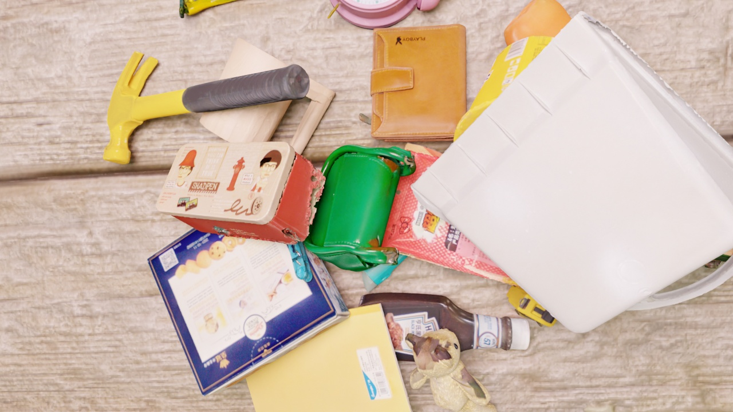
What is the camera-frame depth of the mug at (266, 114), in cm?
60.2
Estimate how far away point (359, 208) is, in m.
0.528
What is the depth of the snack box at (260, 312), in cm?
60.6
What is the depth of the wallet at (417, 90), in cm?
59.2
